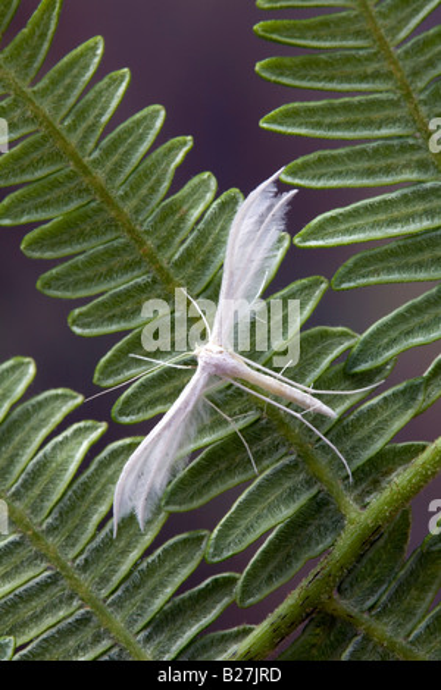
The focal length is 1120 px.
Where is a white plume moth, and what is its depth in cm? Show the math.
Position in the image: (219, 358)
Edge pixels: (143, 526), (293, 191)
Size in pixels = √((293 - 143)² + (526 - 191)²) = 367 px
Actual size ≈ 2.7 cm
Distance from the camera = focal length × actual size / size in pixels = 1120 × 2.7 / 367 = 8.2 cm
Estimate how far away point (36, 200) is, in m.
0.082
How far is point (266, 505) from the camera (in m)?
0.083
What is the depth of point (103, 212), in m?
0.082
